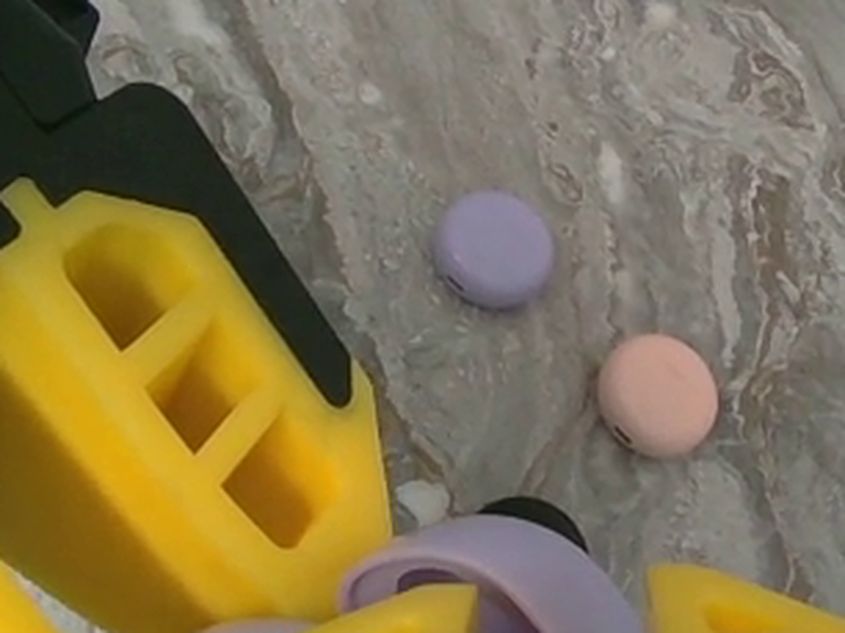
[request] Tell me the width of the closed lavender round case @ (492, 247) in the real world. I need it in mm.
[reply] Probably around 50 mm.
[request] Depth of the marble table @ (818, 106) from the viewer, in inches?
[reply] Approximately 22.4 in.
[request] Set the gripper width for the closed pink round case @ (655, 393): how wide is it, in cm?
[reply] Just about 5.0 cm.
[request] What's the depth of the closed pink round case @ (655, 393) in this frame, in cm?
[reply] I'd say 42.4 cm.
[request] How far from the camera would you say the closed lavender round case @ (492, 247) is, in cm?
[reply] About 43.0 cm.
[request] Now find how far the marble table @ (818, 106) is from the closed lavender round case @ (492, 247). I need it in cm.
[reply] About 22.6 cm, straight-line.
